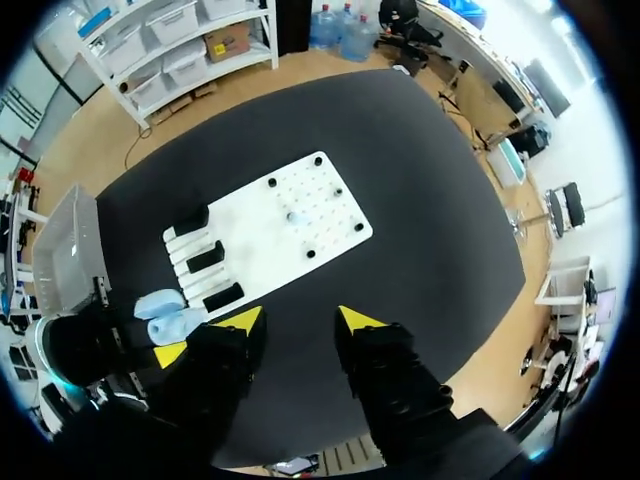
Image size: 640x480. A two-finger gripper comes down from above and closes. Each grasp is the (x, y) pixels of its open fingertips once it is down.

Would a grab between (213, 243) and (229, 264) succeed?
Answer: Yes

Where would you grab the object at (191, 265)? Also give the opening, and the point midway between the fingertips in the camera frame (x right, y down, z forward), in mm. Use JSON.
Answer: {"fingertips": [[205, 246], [216, 272]], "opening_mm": 42, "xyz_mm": [-138, 37, 278]}

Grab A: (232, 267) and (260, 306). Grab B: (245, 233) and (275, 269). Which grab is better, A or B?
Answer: A

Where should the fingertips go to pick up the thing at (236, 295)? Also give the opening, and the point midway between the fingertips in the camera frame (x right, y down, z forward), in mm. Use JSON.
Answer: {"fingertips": [[221, 283], [234, 310]], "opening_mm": 42, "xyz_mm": [-110, 87, 269]}

